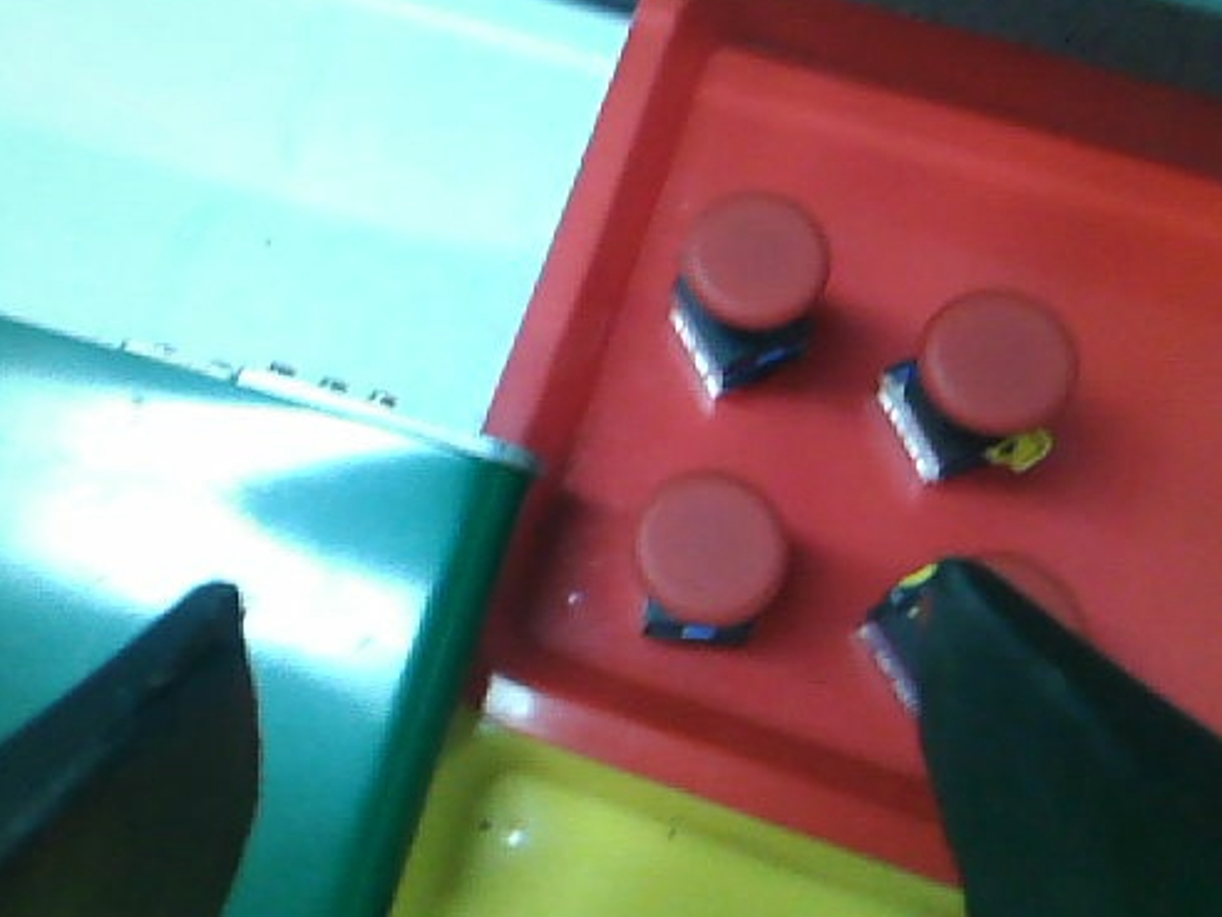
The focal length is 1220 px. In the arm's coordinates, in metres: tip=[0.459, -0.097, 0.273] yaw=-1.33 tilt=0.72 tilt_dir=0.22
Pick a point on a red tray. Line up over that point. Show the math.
Red tray: pixel (1183, 262)
Where the gripper would land: (594, 746)
Offset right in the image ≈ 0.188 m
Offset up in the image ≈ 0.141 m
Image right, in the arm's axes = (cos(yaw), sin(yaw)) = (cos(-1.33), sin(-1.33)) = (0.238, -0.971)
Image up, in the arm's axes = (-sin(yaw), cos(yaw)) = (0.971, 0.238)
Move = offset right × image right + offset up × image up = 0.188 × (0.238, -0.971) + 0.141 × (0.971, 0.238) = (0.182, -0.149) m
Goal = tip + move = (0.459, -0.097) + (0.182, -0.149) = (0.641, -0.246) m
Length of the move = √(0.182² + (-0.149)²) = 0.235 m
Lined up to begin with (within 0.02 m)? 0.235 ≥ 0.02, so no
